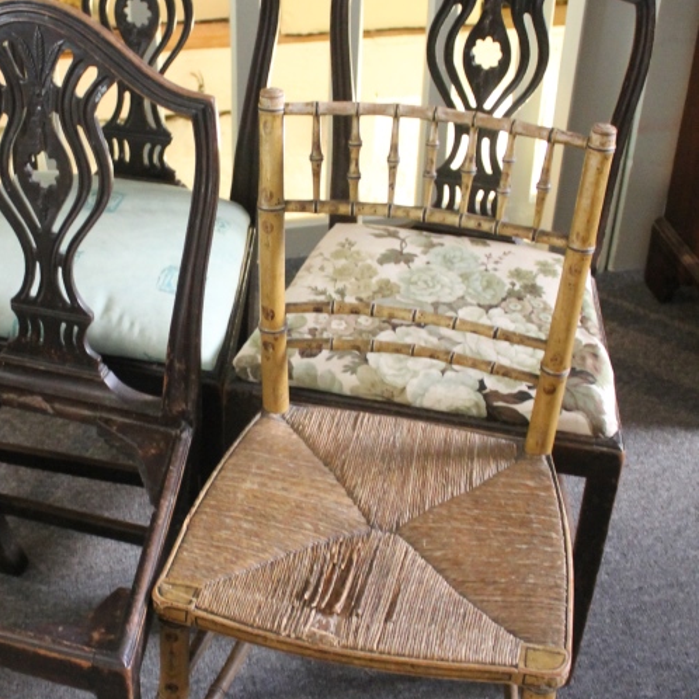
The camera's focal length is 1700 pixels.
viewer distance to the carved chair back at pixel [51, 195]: 6.6 ft.
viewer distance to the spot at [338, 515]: 6.5 ft.
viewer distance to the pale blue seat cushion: 7.5 ft.
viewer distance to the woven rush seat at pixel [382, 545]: 6.3 ft.
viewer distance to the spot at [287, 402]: 7.0 ft.
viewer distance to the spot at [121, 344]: 7.3 ft.
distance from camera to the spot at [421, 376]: 7.1 ft.
